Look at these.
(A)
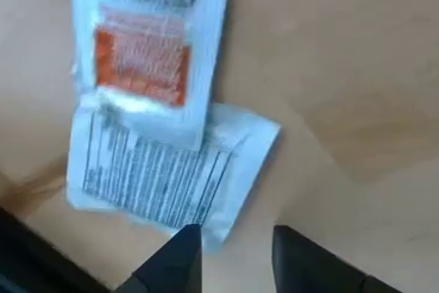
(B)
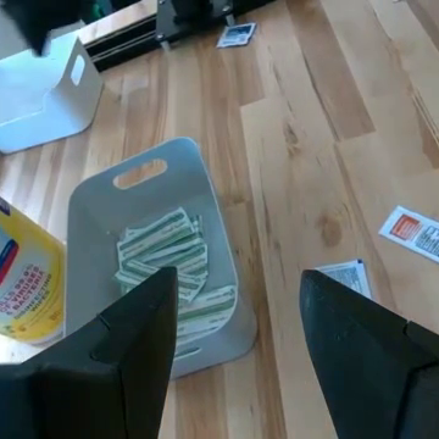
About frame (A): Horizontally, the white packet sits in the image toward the left.
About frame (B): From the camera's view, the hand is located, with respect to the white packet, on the left.
